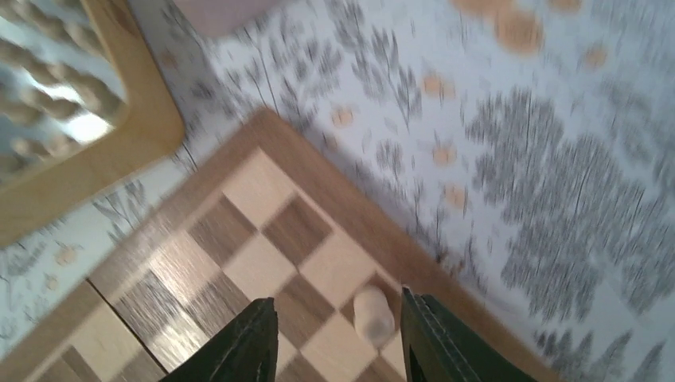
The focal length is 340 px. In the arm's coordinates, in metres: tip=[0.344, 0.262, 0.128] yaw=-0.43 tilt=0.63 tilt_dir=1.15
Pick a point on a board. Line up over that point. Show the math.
Board: pixel (268, 230)
Where the gripper would land: (349, 287)
Offset right in the picture ≈ -0.045 m
Offset up in the picture ≈ 0.030 m
Picture right, in the arm's axes = (cos(yaw), sin(yaw)) = (cos(-0.43), sin(-0.43)) = (0.909, -0.417)
Picture up, in the arm's axes = (-sin(yaw), cos(yaw)) = (0.417, 0.909)
Move = offset right × picture right + offset up × picture up = -0.045 × (0.909, -0.417) + 0.030 × (0.417, 0.909) = (-0.028, 0.046) m
New position = tip + move = (0.344, 0.262) + (-0.028, 0.046) = (0.316, 0.308) m
Length of the move = √((-0.028)² + 0.046²) = 0.054 m
Lined up to begin with (within 0.02 m)? 0.054 ≥ 0.02, so no
